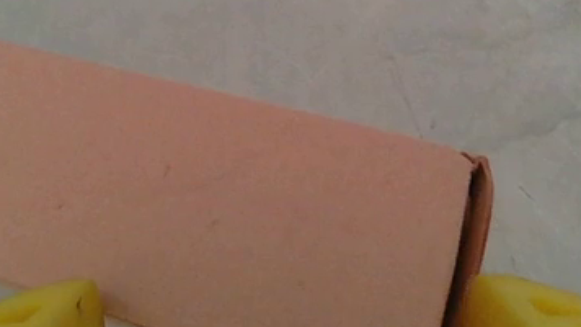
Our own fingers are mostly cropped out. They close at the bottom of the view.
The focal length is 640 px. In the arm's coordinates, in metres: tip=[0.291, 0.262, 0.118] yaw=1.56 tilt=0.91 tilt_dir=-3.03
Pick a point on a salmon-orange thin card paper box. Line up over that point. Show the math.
Salmon-orange thin card paper box: at (302, 246)
Going straight down, the gripper lands at: (288, 313)
Offset right in the image ≈ 0.002 m
Offset up in the image ≈ 0.009 m
Image right, in the arm's axes = (cos(yaw), sin(yaw)) = (cos(1.56), sin(1.56)) = (0.011, 1.000)
Image up, in the arm's axes = (-sin(yaw), cos(yaw)) = (-1.000, 0.011)
Move = offset right × image right + offset up × image up = 0.002 × (0.011, 1.000) + 0.009 × (-1.000, 0.011) = (-0.009, 0.002) m
Goal = tip + move = (0.291, 0.262) + (-0.009, 0.002) = (0.282, 0.264) m
Distance to move = √((-0.009)² + 0.002²) = 0.009 m
Already lined up (within 0.02 m)? 0.009 < 0.02, so yes
